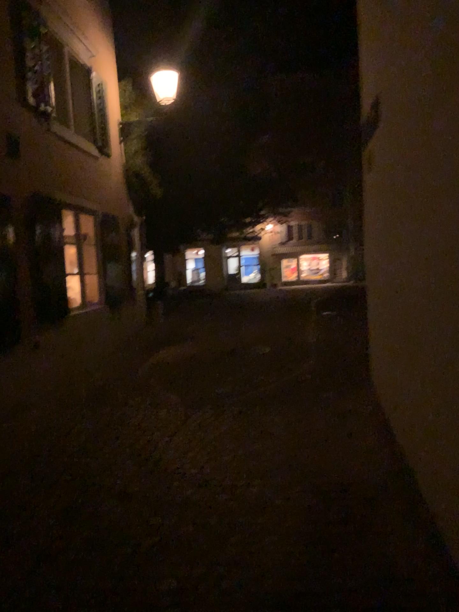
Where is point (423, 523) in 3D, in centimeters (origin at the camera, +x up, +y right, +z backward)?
(-118, 103, -270)

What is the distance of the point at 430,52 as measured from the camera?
7.57ft

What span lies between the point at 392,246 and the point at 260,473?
1806 millimetres

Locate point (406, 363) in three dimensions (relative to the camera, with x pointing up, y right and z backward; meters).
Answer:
(-0.41, 1.13, -3.26)

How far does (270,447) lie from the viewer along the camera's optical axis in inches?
154

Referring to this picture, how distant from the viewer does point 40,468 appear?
3766mm

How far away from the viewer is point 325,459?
359cm

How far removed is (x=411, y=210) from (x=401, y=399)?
4.23 ft

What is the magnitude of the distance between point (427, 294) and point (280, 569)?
1498 mm

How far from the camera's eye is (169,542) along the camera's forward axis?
2.74 metres

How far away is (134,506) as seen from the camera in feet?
10.3

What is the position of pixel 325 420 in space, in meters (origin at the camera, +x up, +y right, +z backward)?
(-1.04, 0.83, -4.37)

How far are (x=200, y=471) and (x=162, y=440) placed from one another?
75cm

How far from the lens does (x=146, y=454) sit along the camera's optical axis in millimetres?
3953

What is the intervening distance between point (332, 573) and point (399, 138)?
8.04ft

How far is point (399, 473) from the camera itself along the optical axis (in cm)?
325

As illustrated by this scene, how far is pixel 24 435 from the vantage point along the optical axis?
4.44 metres
